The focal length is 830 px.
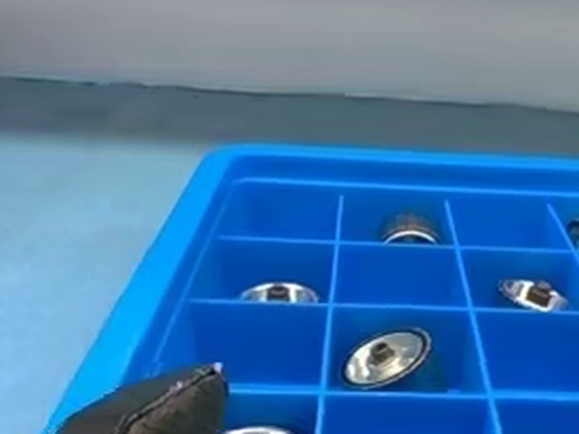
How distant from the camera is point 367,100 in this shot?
685 millimetres

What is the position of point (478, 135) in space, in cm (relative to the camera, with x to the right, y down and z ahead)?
(14.4, -6.1, 61.6)

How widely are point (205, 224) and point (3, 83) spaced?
0.433 m

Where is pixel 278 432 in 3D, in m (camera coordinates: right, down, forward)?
(-0.003, 0.064, 0.243)

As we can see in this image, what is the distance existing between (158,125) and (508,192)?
12.06 inches

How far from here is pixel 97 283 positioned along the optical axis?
39.4 cm

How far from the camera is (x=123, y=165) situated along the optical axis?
543 mm

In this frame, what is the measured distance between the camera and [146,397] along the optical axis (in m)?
0.089

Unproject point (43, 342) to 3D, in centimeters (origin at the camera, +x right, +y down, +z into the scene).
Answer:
(-9.7, 5.1, 34.6)

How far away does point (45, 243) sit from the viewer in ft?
1.421

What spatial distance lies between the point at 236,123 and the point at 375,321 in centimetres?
35.5

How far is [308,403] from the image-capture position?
24.5 centimetres

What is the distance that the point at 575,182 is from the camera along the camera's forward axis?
387mm

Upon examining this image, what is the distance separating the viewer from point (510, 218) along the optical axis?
0.388m

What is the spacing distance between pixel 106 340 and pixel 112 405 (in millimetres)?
160

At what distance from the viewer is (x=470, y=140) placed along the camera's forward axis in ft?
1.985

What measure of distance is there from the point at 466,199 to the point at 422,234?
1.52 inches
